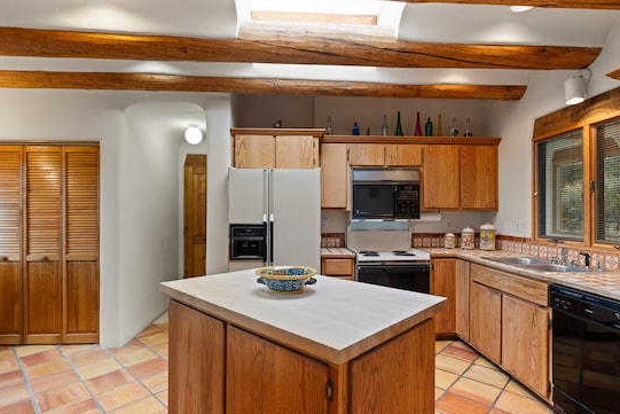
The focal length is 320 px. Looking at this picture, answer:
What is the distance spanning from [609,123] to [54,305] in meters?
5.10

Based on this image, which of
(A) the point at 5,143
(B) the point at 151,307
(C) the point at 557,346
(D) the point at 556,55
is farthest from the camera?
(B) the point at 151,307

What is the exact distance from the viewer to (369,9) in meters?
2.54

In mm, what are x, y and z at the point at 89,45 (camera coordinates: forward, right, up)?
(2314, -1558, 1140)

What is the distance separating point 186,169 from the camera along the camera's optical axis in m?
5.06

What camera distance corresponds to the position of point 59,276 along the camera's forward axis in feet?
10.3

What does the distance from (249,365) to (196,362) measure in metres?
0.42

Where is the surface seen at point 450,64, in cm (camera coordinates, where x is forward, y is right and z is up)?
(258, 111, 111)

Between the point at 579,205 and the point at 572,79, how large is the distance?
103cm

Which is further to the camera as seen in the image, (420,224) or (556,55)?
(420,224)

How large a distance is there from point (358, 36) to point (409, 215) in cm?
196

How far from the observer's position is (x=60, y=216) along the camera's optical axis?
10.3 ft

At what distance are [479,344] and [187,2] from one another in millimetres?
3573

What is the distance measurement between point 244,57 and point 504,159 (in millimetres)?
2997

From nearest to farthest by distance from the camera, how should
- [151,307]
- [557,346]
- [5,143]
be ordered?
[557,346]
[5,143]
[151,307]

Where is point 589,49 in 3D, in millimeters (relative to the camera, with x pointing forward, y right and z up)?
(2529, 2143, 1200)

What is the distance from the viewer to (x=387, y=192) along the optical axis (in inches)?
143

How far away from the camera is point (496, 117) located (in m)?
3.86

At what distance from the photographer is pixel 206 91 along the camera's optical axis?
3080 millimetres

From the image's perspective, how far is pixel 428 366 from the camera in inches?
53.0

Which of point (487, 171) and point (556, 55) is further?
point (487, 171)

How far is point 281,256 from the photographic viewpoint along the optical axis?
3.04 m
